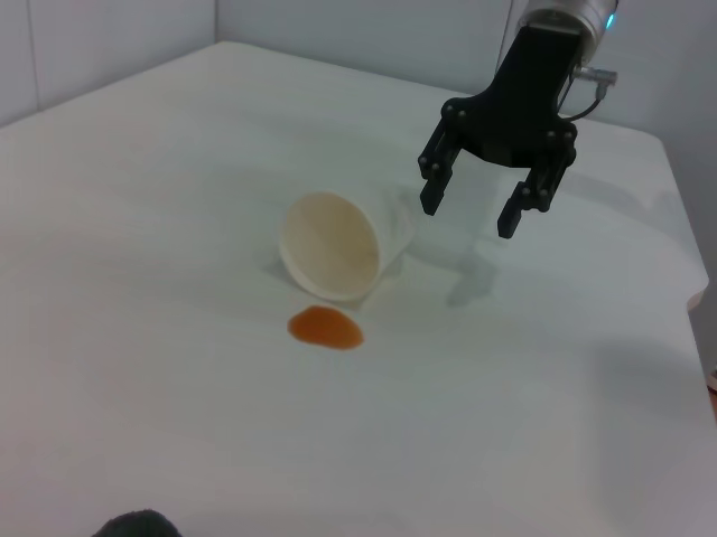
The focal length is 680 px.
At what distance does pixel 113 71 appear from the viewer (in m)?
0.714

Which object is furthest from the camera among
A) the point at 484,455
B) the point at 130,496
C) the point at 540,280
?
the point at 540,280

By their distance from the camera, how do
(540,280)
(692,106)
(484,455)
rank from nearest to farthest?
(484,455) < (540,280) < (692,106)

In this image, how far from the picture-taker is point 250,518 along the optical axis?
28.5 cm

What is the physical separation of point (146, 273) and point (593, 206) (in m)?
0.409

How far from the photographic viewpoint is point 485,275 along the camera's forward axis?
490 mm

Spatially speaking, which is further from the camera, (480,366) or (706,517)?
(480,366)

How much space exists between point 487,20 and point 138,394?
0.668 meters

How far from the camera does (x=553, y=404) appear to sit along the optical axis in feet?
1.243

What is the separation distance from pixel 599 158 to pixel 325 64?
0.377 m

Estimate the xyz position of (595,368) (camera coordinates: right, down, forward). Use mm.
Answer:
(147, 59, 414)

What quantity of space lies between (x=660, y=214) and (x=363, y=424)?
42.6cm

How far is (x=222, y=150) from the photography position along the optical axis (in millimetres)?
609

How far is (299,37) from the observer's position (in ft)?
2.955

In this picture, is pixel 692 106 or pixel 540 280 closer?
pixel 540 280

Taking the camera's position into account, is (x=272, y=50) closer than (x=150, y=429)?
No

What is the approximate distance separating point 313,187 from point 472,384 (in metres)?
0.255

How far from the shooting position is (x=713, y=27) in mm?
767

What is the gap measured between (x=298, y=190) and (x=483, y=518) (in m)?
0.330

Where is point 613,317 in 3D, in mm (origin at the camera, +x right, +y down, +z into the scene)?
(178, 31, 467)

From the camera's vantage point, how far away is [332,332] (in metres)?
0.404

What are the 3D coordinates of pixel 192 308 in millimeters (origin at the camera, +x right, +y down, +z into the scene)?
(-94, 22, 403)

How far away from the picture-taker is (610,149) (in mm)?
777
